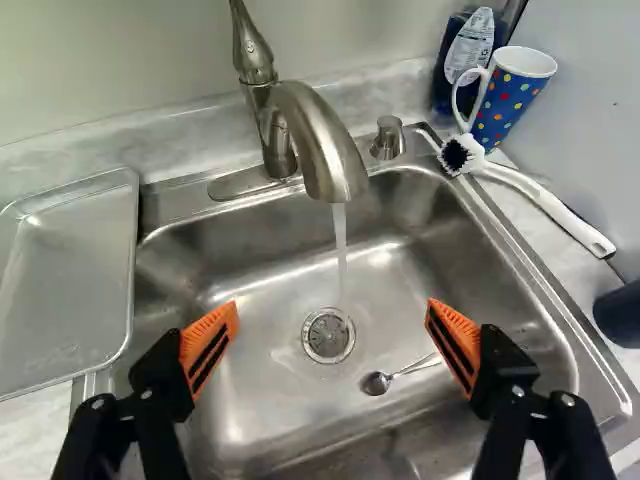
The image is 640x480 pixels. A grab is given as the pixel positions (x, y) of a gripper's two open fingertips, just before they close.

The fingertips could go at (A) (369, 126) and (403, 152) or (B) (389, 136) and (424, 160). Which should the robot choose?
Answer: A

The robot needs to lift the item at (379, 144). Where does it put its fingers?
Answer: [[367, 135], [412, 140]]

